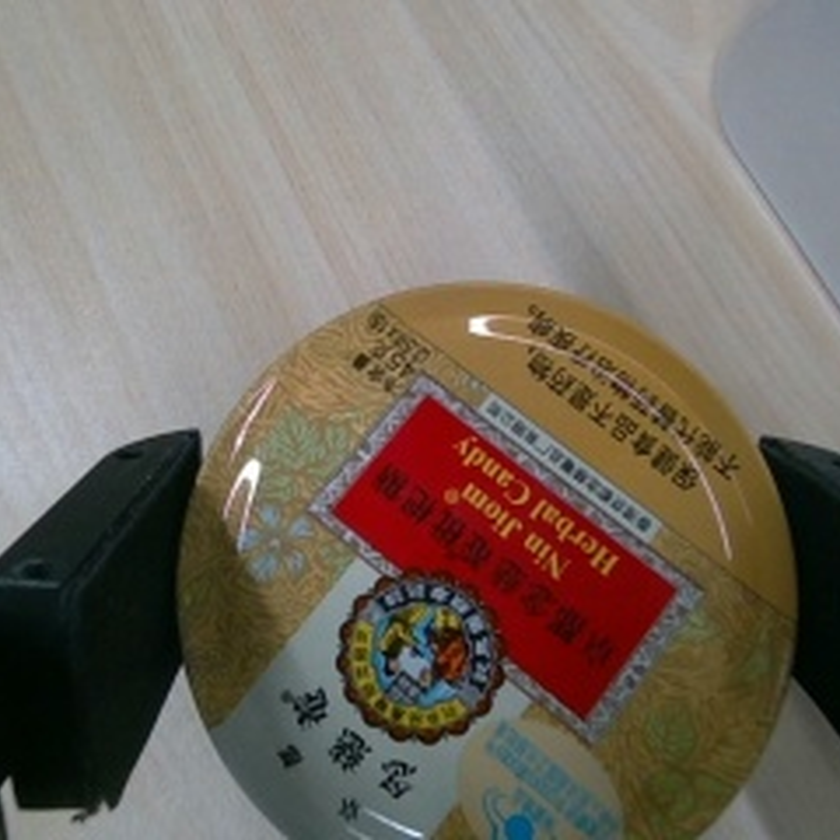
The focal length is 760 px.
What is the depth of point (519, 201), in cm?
15.0
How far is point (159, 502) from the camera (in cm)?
8.0
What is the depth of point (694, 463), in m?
0.080
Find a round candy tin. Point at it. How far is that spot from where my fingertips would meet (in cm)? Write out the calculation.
Where the fingertips would meet: at (457, 464), depth ≈ 11.2 cm
Round candy tin: at (488, 572), depth ≈ 7.9 cm
Forward = object depth - fingertip depth = 7.9 - 11.2 = -3.3 cm
Right of the fingertips ≈ 0.1 cm
Down from the fingertips ≈ 0.9 cm
Distance = √(forward² + right² + down²) = √((-3.3)² + 0.1² + 0.9²) = 3.4 cm
